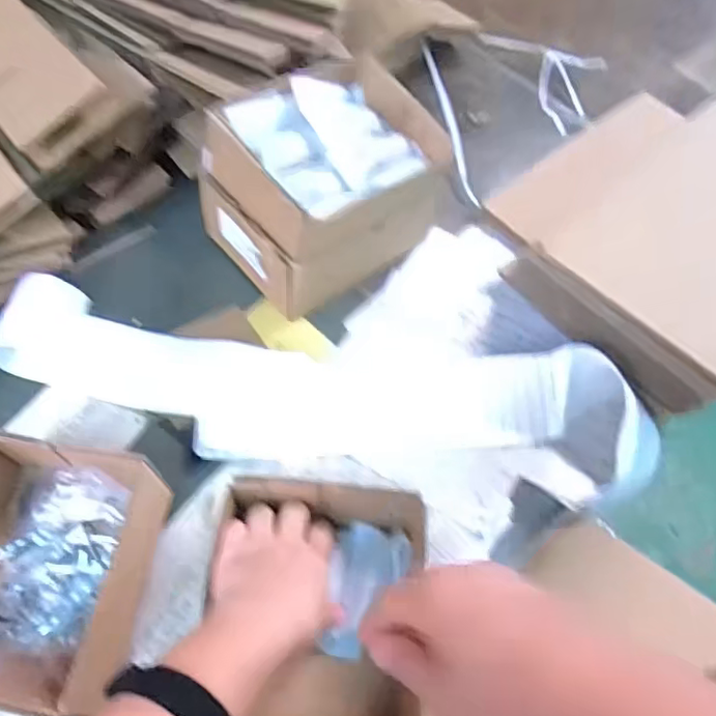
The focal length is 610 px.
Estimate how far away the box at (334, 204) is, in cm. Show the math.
Edges: (200, 209), (417, 116)
Actual size ≈ 23.7 cm
Apparent size = √((417 − 200)² + (209 − 116)²) = 236 px
Distance from the camera = focal length × actual size ÷ apparent size = 610 × 23.7 ÷ 236 = 61.3 cm
